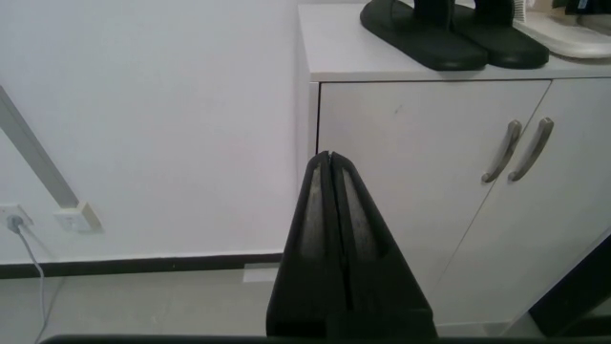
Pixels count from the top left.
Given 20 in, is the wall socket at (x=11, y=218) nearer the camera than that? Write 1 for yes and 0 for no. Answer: 0
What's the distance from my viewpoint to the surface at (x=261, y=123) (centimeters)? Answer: 59.1 cm
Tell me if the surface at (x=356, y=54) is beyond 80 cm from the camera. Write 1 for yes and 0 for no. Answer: 0
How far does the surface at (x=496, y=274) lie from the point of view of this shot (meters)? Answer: 0.537 m
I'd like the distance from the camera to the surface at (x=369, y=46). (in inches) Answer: 12.6 in
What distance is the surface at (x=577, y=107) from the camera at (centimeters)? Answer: 33.5 cm
